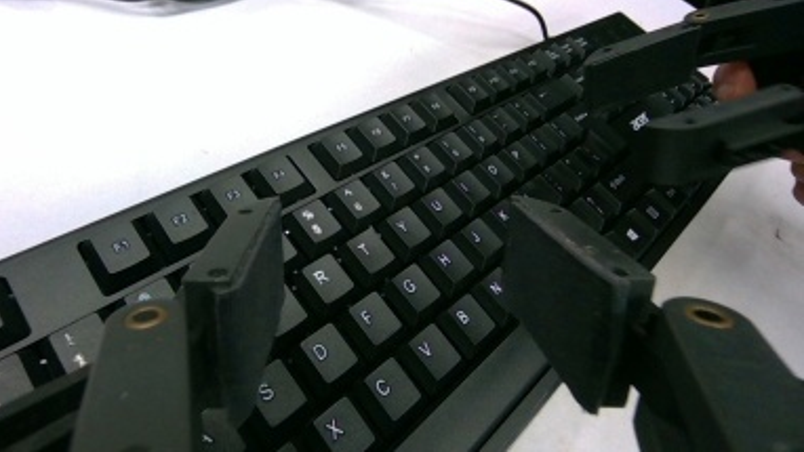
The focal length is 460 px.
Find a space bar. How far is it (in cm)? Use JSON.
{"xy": [470, 415], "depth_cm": 13.7}
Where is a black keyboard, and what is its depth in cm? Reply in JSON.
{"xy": [409, 371], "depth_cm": 14.2}
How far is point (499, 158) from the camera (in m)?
0.206
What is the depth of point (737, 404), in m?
0.050
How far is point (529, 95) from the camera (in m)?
0.238
